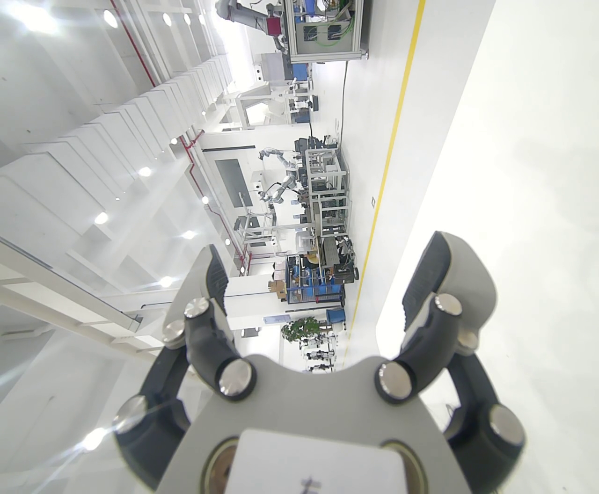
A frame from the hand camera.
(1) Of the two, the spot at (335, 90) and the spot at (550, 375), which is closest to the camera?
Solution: the spot at (550, 375)
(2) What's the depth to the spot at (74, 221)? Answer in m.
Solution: ~2.87 m
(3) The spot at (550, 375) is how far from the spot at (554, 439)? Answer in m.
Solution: ~0.07 m
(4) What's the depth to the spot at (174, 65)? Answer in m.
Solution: ~4.91 m
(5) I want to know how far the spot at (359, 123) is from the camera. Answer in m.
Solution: ~3.06 m
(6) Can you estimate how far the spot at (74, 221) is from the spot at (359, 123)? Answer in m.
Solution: ~4.22 m
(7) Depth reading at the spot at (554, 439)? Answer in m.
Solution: ~0.21 m
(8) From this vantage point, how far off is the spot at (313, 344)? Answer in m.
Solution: ~6.69 m
